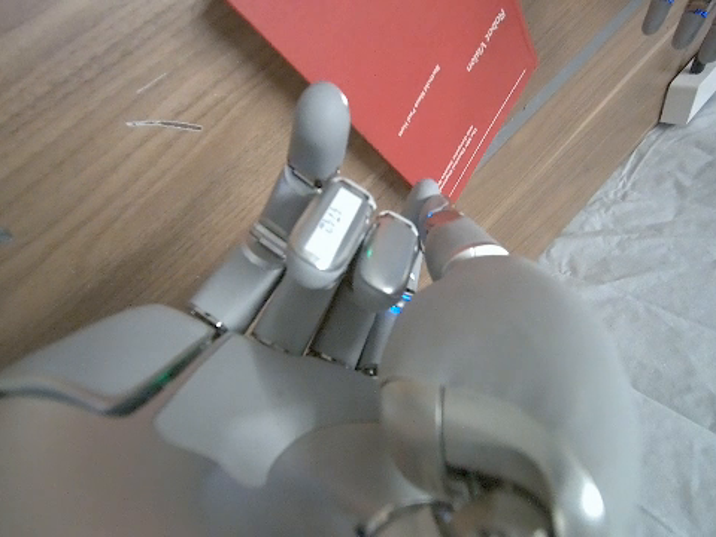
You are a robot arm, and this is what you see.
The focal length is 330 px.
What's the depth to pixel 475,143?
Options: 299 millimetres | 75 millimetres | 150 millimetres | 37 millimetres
299 millimetres
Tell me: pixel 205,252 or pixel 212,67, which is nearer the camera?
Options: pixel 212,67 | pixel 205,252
pixel 212,67
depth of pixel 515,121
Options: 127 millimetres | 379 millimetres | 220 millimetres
379 millimetres
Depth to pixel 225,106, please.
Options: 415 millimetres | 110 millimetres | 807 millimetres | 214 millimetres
214 millimetres
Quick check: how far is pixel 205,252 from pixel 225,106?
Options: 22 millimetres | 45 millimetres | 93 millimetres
93 millimetres
